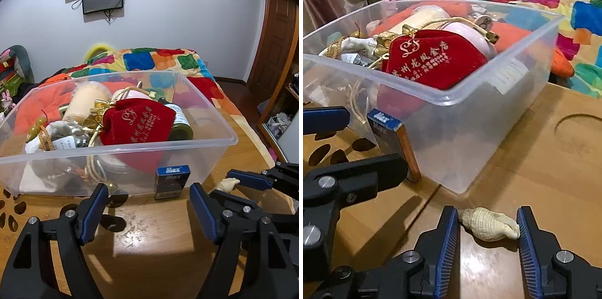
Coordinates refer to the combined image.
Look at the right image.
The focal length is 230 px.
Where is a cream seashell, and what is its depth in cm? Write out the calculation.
Position in the image: (488, 224)
Opposite edges: (483, 241), (493, 211)
Span in pixels = sqrt((493 - 483)**2 + (241 - 211)**2) = 32 px
Real span ~ 1.6 cm
Distance from the camera = focal length * real span / span in pixels = 230 * 1.6 / 32 = 11.5 cm
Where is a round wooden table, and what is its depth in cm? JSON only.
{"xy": [562, 192], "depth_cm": 13.9}
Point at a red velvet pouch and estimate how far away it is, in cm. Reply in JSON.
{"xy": [433, 59], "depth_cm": 14.3}
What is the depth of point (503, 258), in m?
0.11
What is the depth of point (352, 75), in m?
0.10
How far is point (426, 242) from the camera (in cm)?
8.6
